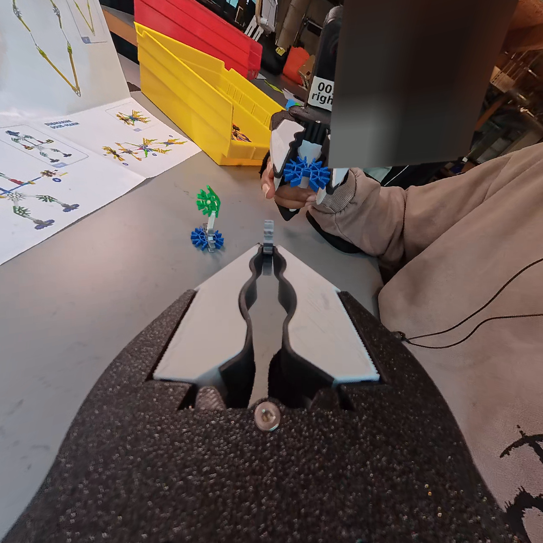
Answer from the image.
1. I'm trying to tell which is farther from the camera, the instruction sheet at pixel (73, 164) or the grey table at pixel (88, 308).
The instruction sheet
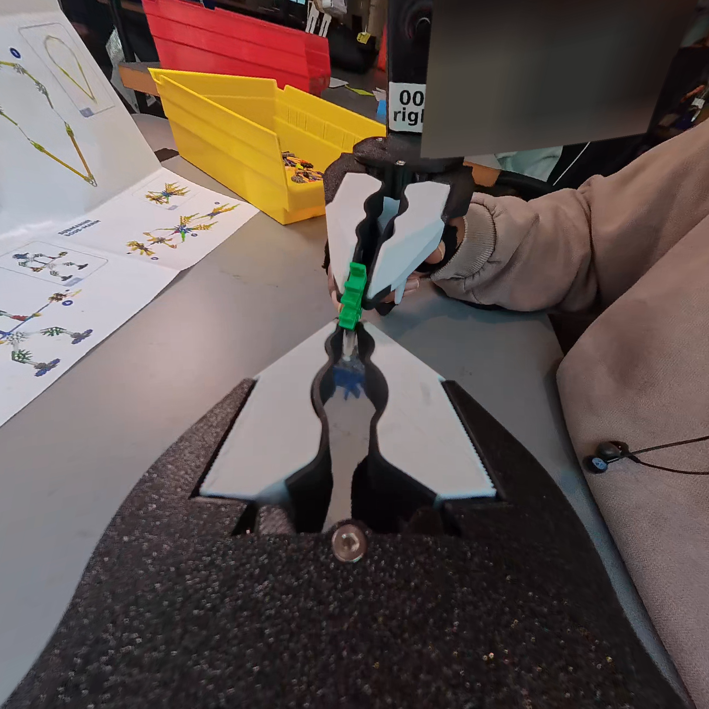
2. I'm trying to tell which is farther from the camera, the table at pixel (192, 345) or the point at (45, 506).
The table at pixel (192, 345)
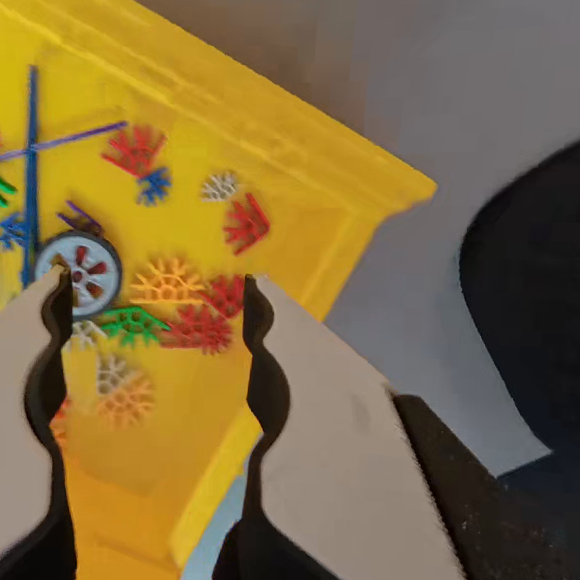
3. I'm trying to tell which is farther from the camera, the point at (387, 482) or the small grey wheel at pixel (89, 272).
The small grey wheel at pixel (89, 272)
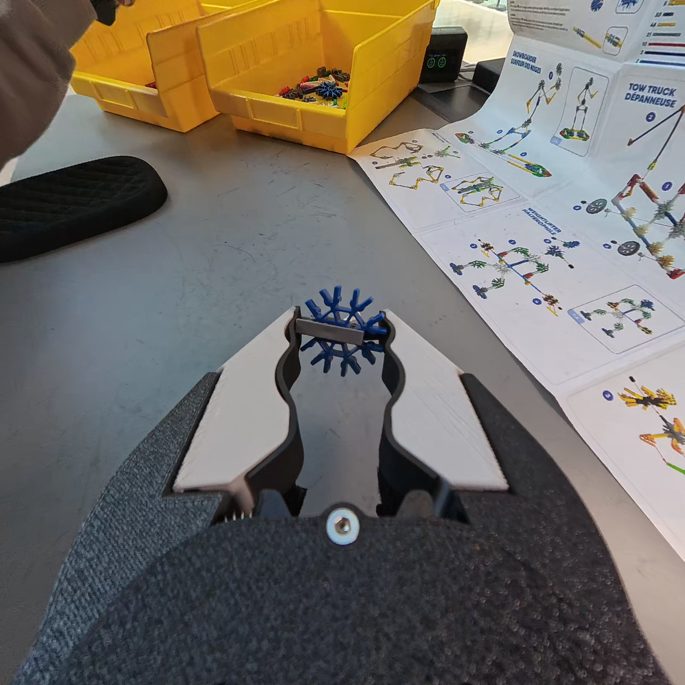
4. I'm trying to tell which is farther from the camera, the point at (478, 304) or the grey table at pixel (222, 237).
The grey table at pixel (222, 237)
